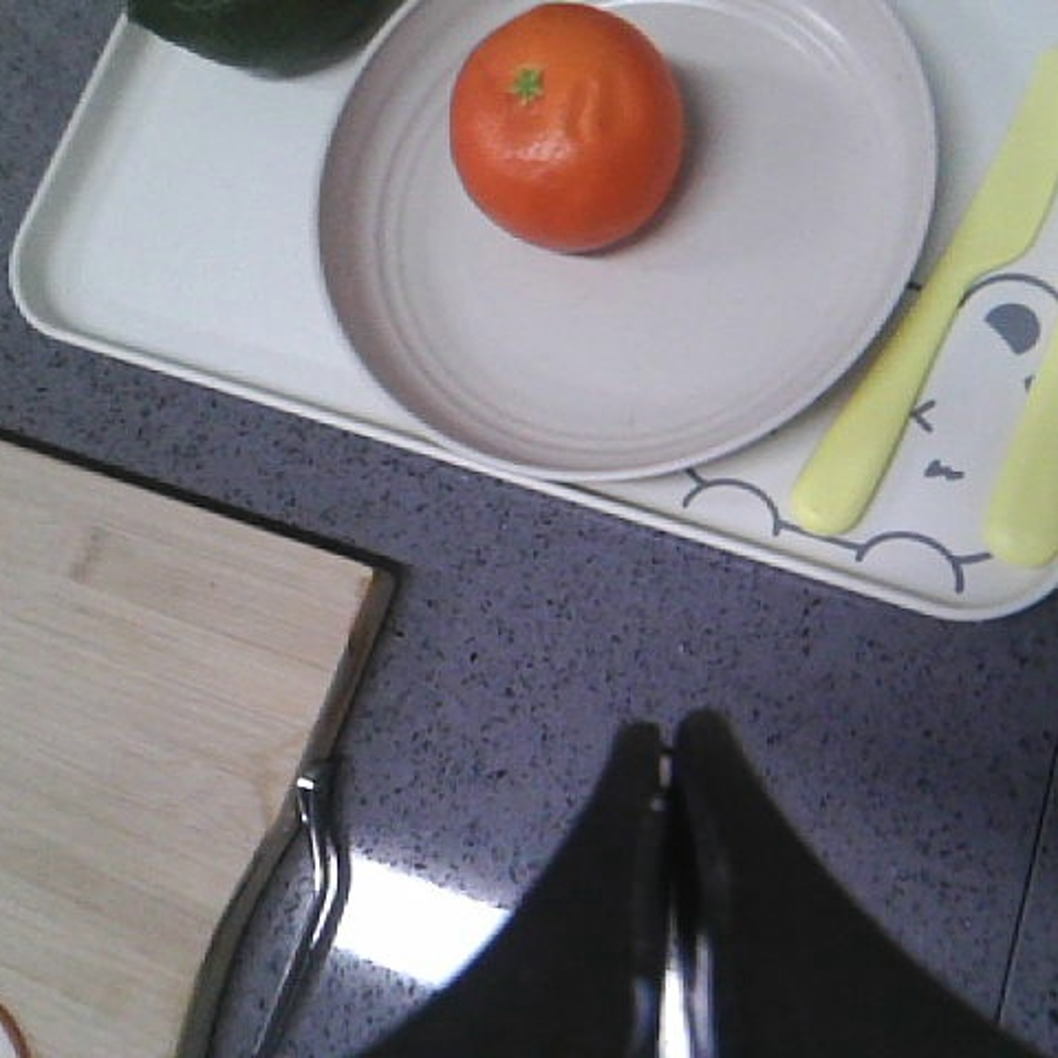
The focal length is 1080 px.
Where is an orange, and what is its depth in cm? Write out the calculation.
Position in the image: (567, 124)
Endpoints: (450, 128), (684, 128)
Size in the image = 684 - 450 = 234 px
True size ~ 7.0 cm
Depth = focal length * true size / size in the image = 1080 * 7.0 / 234 = 32.3 cm
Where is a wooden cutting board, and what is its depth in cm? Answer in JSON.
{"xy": [122, 730], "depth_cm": 33.8}
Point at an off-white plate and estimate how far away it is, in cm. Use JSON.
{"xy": [695, 331], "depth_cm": 35.0}
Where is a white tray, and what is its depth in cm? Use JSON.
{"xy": [168, 265], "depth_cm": 39.3}
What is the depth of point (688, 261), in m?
0.357
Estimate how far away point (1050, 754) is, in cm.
30.3
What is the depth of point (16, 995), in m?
0.324
